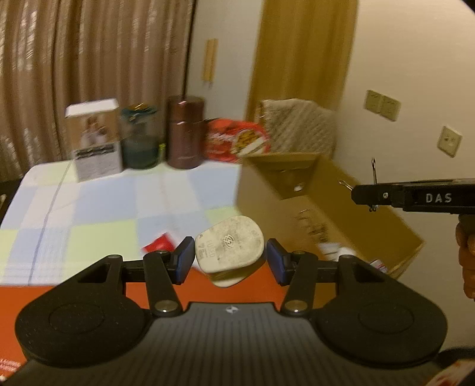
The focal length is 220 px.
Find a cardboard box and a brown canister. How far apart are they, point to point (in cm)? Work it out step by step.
Cardboard box: pixel (91, 122), depth ≈ 43.2 cm
Brown canister: pixel (185, 131), depth ≈ 56.1 cm
Difference across the image ≈ 21.0 cm
Depth difference = 56.1 − 43.2 = 12.9 cm
Distance = √(difference across the image² + depth difference²) = √(21.0² + 12.9²) = 24.6 cm
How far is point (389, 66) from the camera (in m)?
0.637
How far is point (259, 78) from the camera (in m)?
0.689
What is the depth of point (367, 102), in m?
0.788
